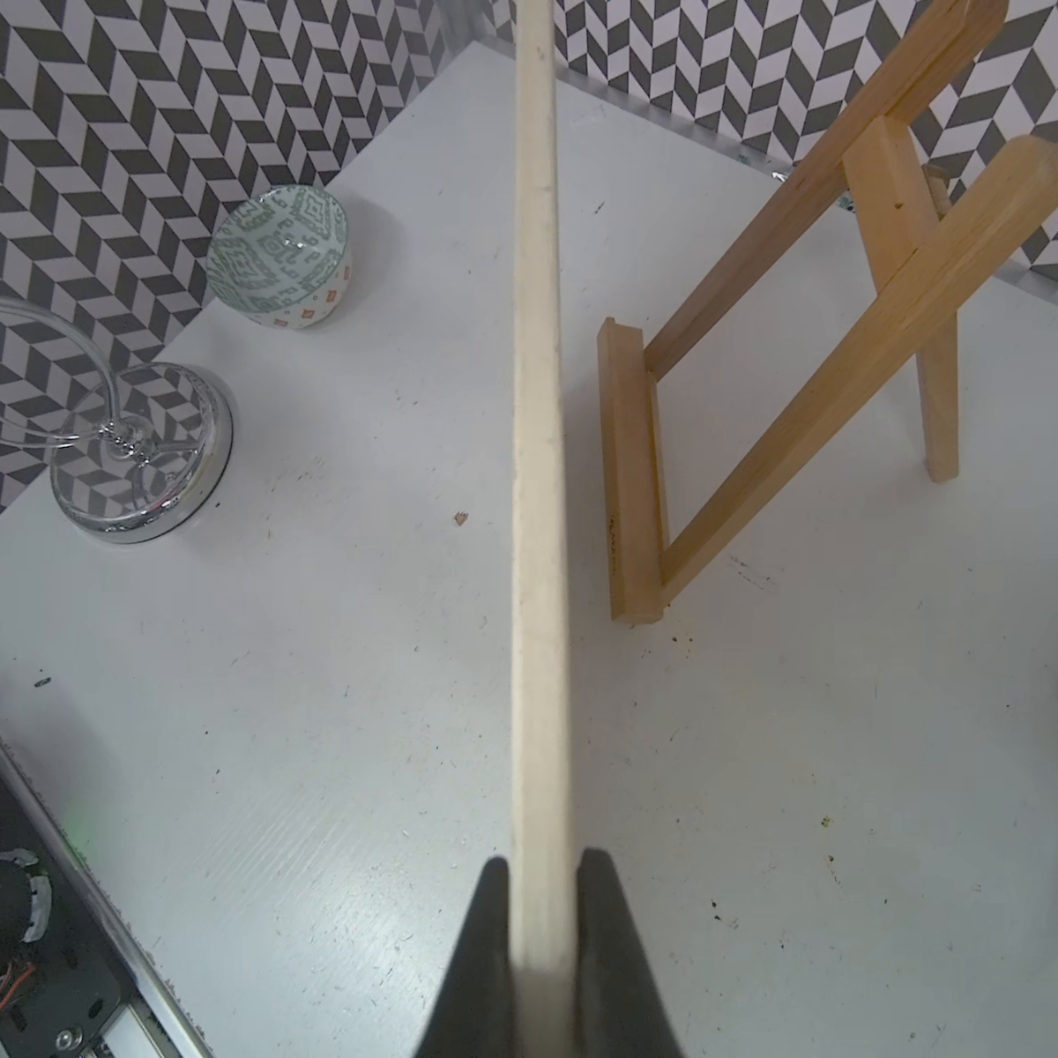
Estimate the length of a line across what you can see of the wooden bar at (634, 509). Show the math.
Actual span ≈ 19.5 cm
Endpoints: (625, 326), (640, 622)
Span in pixels = √((640 − 625)² + (622 − 326)²) = 296 px
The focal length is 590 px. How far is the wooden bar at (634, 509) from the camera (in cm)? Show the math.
Depth = focal length × actual span / span in pixels = 590 × 19.5 / 296 = 38.9 cm
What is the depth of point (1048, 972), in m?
0.298
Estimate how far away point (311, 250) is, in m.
0.492
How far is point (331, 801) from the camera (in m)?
0.372
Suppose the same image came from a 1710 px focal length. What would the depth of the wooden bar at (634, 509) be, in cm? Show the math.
Depth = focal length × actual span / span in pixels = 1710 × 19.5 / 296 = 112.7 cm
